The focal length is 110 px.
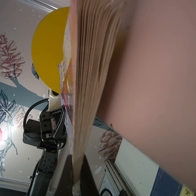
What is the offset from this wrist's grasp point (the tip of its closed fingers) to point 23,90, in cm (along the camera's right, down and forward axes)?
(-43.5, -8.9, 50.3)

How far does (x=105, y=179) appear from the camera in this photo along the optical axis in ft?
2.528

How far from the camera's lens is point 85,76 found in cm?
6.9

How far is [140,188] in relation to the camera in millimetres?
536

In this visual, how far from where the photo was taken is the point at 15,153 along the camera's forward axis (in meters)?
0.618

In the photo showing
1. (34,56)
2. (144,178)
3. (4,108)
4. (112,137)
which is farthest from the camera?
(112,137)

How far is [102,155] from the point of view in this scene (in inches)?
31.29

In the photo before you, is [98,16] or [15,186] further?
[15,186]

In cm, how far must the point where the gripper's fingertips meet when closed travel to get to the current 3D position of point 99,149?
74.7

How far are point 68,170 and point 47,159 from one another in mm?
316

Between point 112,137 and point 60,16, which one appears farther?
point 112,137

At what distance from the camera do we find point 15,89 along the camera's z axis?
58.2cm

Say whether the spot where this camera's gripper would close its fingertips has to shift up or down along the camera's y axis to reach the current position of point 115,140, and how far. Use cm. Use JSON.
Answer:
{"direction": "down", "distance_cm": 22.6}

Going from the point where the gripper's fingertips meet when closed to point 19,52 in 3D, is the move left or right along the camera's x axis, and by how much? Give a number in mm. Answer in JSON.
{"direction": "left", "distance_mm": 442}

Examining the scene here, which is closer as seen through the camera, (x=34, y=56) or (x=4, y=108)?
(x=34, y=56)

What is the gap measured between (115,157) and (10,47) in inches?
37.30

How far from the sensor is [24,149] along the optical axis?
63.3 cm

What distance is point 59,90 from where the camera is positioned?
255mm

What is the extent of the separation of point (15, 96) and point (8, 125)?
175 mm

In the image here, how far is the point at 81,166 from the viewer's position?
0.250 feet

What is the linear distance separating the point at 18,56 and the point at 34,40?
475mm

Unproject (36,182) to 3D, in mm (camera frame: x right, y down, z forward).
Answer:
(-197, 254, 323)

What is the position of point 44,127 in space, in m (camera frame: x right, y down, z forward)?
(-0.143, 0.074, 0.269)

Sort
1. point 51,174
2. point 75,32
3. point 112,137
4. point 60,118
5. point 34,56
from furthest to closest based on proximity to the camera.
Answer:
1. point 112,137
2. point 51,174
3. point 60,118
4. point 34,56
5. point 75,32

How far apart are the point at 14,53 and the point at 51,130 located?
0.563 meters

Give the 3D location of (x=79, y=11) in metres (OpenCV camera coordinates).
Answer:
(-0.011, -0.046, 0.061)
